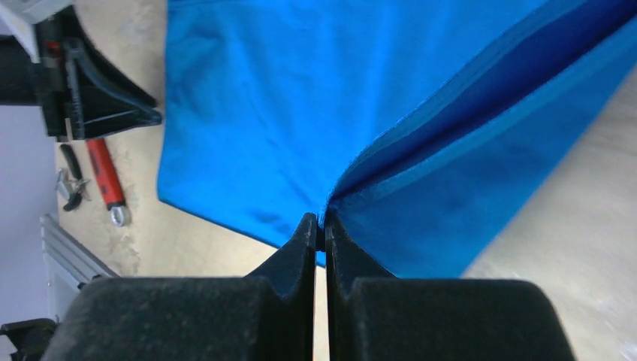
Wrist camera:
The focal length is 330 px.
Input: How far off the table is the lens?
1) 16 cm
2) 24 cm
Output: 2)
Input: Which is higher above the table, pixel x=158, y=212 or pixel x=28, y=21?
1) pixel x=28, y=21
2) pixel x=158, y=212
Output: 1)
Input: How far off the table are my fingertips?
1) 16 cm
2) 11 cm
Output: 2)
